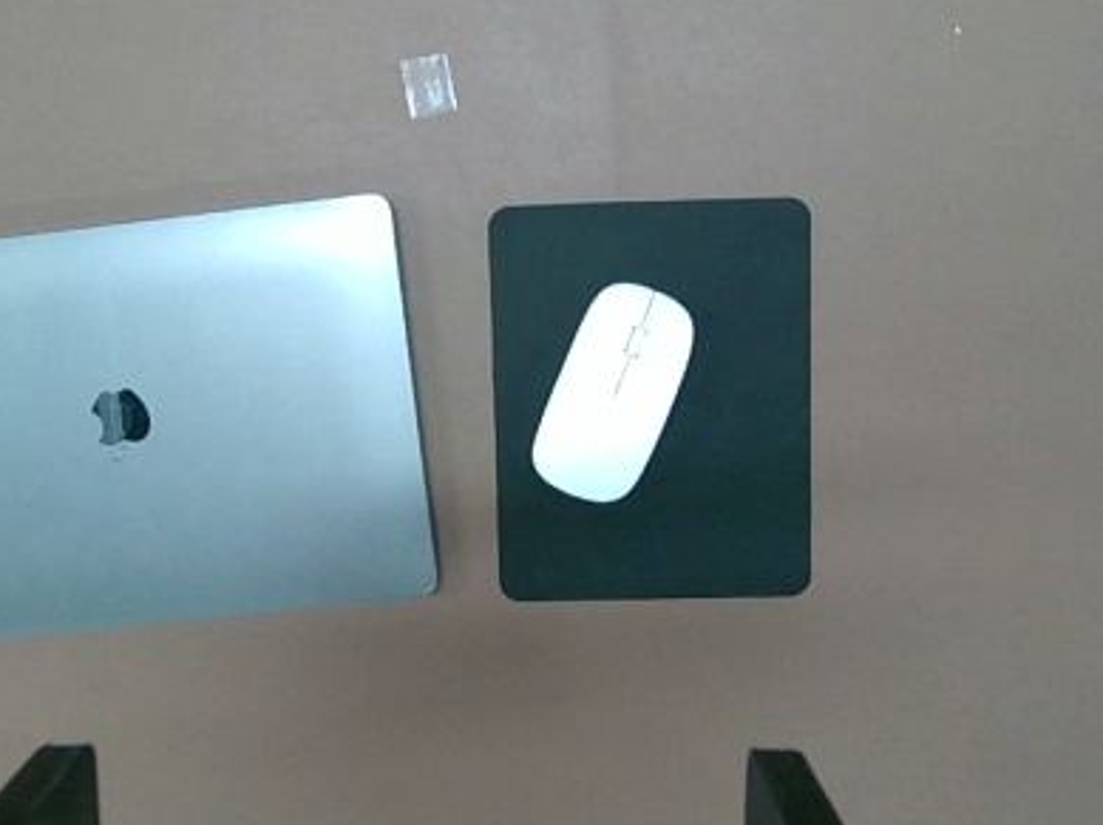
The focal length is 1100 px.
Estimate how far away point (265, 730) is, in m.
0.595
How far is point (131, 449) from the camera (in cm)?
56.8
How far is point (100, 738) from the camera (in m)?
0.600
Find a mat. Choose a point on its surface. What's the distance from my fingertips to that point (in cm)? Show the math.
Where the fingertips would meet: pixel (424, 776), depth: about 16.4 cm
Mat: pixel (741, 491), depth: about 56.9 cm
Ahead = object depth - fingertip depth = 56.9 - 16.4 = 40.5 cm
Right of the fingertips: about 13.9 cm
Down from the fingertips: about 0.6 cm
Distance = sqrt(ahead^2 + right^2 + down^2) = sqrt(40.5^2 + 13.9^2 + 0.6^2) = 42.8 cm
